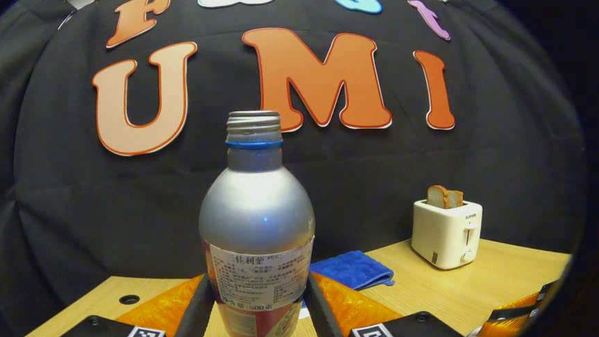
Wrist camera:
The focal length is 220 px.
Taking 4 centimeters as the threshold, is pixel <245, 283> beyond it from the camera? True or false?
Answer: true
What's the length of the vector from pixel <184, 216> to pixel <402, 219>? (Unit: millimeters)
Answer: 536 millimeters
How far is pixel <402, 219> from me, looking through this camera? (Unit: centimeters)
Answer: 53.6 centimeters
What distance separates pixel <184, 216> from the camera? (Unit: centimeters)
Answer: 39.0 centimeters
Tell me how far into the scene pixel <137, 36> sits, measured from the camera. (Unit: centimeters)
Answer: 33.9 centimeters
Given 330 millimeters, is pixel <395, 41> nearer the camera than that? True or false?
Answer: false
